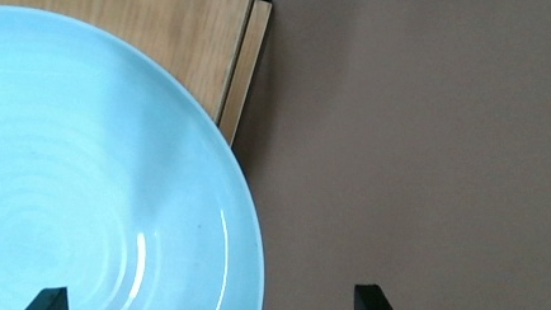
[INFO] the plate near [1, 191] distance along gripper axis: 27 mm.
